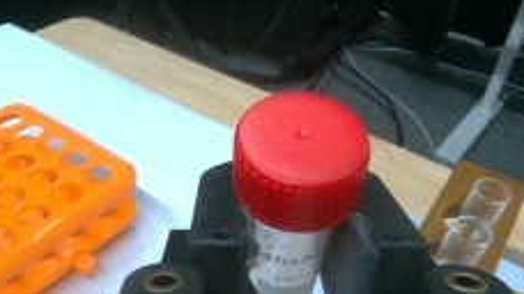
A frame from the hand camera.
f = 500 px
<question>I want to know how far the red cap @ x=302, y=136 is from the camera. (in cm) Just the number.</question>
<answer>8.0</answer>
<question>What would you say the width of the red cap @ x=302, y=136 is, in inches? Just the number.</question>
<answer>0.8</answer>
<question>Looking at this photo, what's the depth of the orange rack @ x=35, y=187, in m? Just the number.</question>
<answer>0.287</answer>
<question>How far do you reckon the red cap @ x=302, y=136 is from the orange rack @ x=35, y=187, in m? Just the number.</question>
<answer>0.242</answer>
